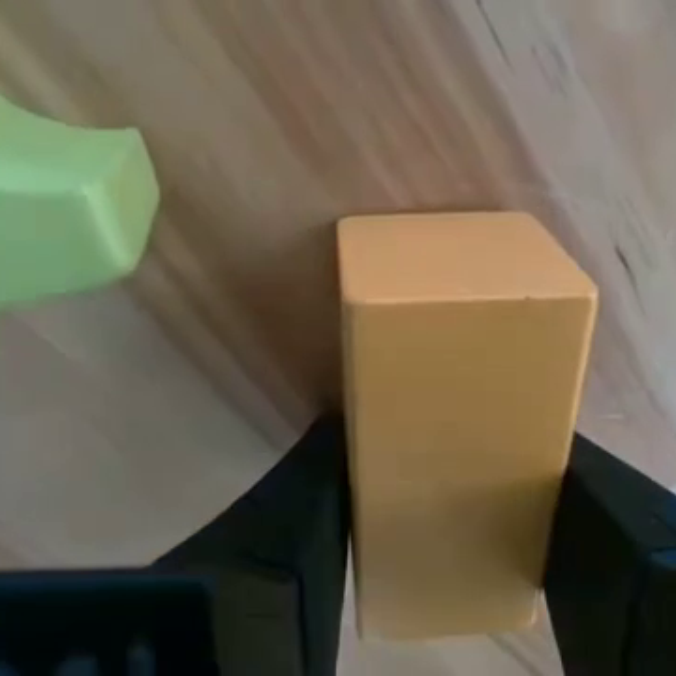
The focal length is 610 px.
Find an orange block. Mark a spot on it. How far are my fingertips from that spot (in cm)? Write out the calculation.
Where the fingertips would meet: at (437, 444), depth ≈ 10.9 cm
Orange block: at (459, 406), depth ≈ 7.5 cm
Ahead = object depth - fingertip depth = 7.5 - 10.9 = -3.4 cm
Right of the fingertips ≈ -0.1 cm
Down from the fingertips ≈ -1.0 cm
Straight-line distance = sqrt(ahead^2 + right^2 + down^2) = sqrt((-3.4)^2 + (-0.1)^2 + (-1.0)^2) = 3.5 cm
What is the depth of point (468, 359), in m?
0.07
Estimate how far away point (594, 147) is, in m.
0.10
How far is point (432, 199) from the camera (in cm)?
9.5
